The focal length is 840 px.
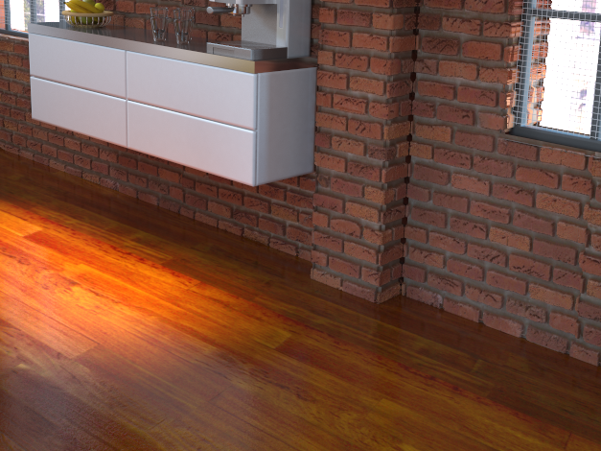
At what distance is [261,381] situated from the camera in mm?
2621

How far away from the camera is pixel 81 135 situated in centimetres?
464

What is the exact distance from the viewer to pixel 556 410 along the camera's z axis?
97.3 inches

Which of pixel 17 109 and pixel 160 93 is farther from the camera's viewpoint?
pixel 17 109

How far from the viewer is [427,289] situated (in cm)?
318

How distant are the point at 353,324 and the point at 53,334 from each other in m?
1.00

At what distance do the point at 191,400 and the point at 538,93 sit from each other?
1547 millimetres

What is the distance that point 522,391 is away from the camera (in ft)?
8.45

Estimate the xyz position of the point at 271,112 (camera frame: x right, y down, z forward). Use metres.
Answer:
(-0.11, -0.43, 3.19)

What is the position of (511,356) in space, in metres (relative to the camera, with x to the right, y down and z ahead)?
(0.70, 0.43, 2.79)

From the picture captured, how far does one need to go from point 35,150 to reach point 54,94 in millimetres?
1009

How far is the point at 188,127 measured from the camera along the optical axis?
342 cm

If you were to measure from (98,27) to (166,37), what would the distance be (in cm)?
51

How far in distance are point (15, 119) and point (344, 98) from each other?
2.78 metres

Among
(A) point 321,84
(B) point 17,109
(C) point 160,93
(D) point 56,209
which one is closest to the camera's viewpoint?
(A) point 321,84

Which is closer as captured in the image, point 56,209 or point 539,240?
point 539,240

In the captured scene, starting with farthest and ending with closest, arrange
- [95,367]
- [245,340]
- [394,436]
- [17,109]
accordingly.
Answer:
[17,109] → [245,340] → [95,367] → [394,436]

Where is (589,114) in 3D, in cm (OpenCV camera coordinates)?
(235, -89, 664)

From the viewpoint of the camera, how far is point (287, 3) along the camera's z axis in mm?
3166

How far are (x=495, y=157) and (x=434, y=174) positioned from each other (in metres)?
0.26

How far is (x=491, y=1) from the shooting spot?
2.70 meters

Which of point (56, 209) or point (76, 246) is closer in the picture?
point (76, 246)

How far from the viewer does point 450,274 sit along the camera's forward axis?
10.1 feet
